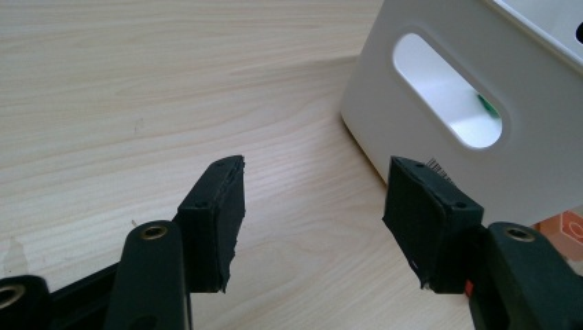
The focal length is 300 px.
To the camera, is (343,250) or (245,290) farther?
(343,250)

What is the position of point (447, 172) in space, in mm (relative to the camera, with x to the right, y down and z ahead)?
(96, 5, 183)

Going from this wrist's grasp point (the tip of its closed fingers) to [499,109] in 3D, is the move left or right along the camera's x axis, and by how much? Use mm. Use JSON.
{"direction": "right", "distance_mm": 93}

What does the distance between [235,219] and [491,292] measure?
0.213 feet

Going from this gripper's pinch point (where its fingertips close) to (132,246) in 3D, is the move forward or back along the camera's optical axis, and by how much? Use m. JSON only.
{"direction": "back", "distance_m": 0.049}

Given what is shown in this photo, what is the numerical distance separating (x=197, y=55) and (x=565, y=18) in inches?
14.70

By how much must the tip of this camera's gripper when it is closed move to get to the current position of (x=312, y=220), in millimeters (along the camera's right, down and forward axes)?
(6, 33, 104)

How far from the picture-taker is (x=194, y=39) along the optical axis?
0.304 meters

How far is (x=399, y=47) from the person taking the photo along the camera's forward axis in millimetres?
193

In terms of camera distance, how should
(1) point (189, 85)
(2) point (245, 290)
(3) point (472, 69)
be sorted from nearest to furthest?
(3) point (472, 69)
(2) point (245, 290)
(1) point (189, 85)

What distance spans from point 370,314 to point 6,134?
0.890 ft

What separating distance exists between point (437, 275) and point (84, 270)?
18.3 cm

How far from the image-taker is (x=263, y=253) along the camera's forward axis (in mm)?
196

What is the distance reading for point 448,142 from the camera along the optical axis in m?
0.176

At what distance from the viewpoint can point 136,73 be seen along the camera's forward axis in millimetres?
260

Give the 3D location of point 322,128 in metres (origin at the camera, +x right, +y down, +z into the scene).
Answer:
(0.028, -0.033, 0.273)

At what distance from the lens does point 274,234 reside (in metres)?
0.205

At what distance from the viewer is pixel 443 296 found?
0.208m

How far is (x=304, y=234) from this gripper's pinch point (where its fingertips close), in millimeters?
105

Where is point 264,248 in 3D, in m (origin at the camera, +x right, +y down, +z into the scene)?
(-0.018, 0.055, 0.198)

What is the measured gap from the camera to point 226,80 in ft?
0.918

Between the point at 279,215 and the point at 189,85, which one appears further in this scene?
the point at 189,85

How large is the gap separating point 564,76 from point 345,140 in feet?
0.533

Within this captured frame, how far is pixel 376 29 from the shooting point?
0.678 ft

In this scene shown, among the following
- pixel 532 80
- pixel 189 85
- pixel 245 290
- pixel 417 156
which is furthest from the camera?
pixel 189 85

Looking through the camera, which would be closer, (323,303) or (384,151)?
(323,303)

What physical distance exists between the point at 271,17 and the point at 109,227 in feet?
0.963
